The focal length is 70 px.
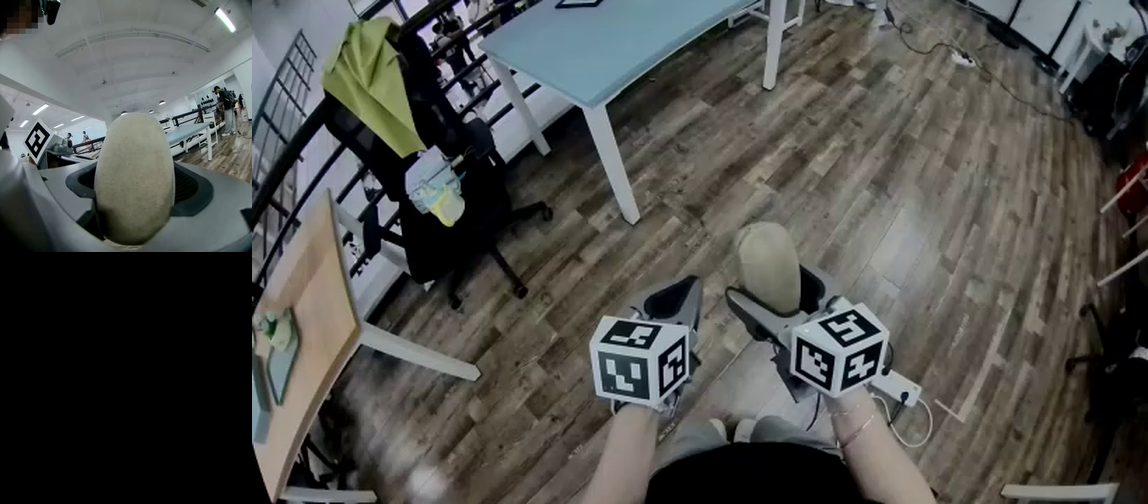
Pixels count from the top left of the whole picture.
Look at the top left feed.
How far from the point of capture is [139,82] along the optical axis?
3.576 metres

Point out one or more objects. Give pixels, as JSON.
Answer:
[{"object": "person", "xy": [224, 106]}]

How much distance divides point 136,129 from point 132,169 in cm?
4.9

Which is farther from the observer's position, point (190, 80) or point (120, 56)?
point (190, 80)

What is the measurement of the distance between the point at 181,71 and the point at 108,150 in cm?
526.4

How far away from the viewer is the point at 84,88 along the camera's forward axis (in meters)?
2.711

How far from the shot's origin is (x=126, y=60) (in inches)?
89.89

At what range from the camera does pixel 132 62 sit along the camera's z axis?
7.895 feet

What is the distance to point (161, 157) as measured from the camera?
0.077m

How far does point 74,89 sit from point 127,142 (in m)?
3.009

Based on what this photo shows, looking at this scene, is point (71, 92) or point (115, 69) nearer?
point (71, 92)

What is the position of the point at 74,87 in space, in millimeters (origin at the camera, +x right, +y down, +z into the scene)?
(-1792, -1267, 2133)

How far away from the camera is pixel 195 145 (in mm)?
1546

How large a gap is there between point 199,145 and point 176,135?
4.748 ft

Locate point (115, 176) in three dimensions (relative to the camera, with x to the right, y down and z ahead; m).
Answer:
(-0.014, 0.058, 0.077)

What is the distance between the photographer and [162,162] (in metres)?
0.075

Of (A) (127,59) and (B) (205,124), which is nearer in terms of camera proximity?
(B) (205,124)

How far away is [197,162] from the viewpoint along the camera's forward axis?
3.294 ft
